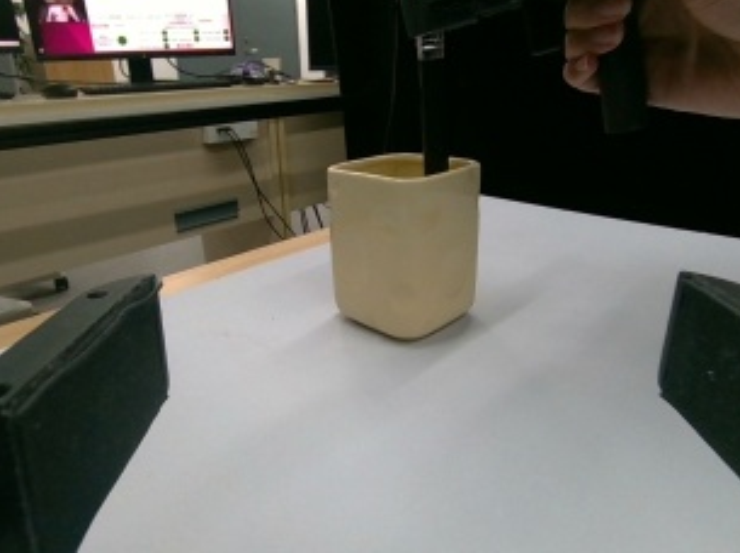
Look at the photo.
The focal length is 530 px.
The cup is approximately 3.8 in in width.
